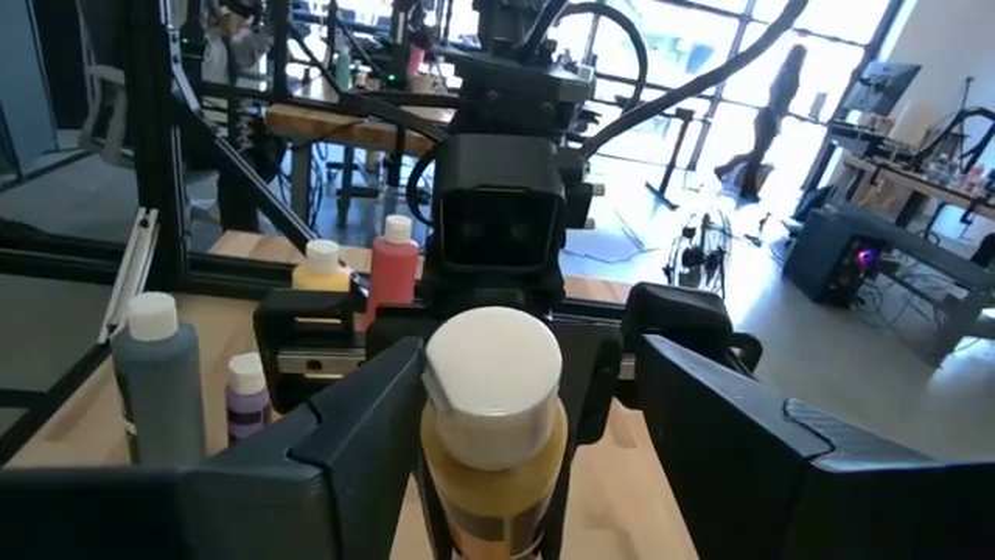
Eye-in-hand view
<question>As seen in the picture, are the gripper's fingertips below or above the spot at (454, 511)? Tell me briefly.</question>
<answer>The gripper's fingertips appear above the spot at (454, 511) in the picture.</answer>
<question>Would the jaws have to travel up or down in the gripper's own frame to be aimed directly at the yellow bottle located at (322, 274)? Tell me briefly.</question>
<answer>You'd move down.</answer>
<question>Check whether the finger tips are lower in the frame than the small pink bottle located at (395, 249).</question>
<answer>Yes.</answer>
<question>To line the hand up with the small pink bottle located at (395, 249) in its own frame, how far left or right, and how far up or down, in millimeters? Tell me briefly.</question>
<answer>Shift 114 mm left and 103 mm down.</answer>
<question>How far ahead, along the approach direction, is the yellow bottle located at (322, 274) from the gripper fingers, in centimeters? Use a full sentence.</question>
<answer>The forward offset of the yellow bottle located at (322, 274) from the gripper's fingertips along the gripper's pointing direction is 31.6 cm.</answer>
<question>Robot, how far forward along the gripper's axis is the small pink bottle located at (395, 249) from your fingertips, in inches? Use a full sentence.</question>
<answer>Counting only the direction the gripper points, the small pink bottle located at (395, 249) is ahead of the jaw tips by 15.9 in.</answer>
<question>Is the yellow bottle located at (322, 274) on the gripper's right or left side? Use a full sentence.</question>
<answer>Aligning the TCP with the yellow bottle located at (322, 274) requires a shift to the left.</answer>
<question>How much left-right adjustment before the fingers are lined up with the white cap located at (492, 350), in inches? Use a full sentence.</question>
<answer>Taken left-right from the claw, the white cap located at (492, 350) is located 0.4 in left.</answer>
